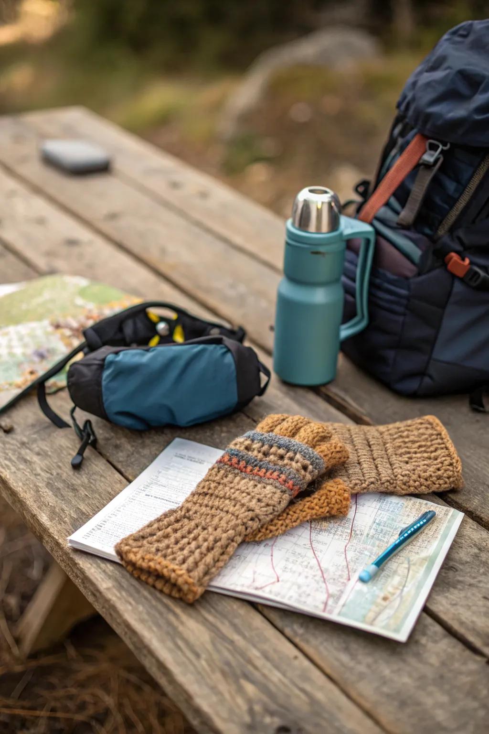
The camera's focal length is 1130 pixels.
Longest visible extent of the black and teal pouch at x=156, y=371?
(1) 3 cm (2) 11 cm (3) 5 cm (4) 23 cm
(4) 23 cm
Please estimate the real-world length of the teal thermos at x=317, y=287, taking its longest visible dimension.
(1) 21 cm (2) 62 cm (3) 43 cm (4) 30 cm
(1) 21 cm
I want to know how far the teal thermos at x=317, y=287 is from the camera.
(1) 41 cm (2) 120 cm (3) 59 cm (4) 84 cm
(2) 120 cm
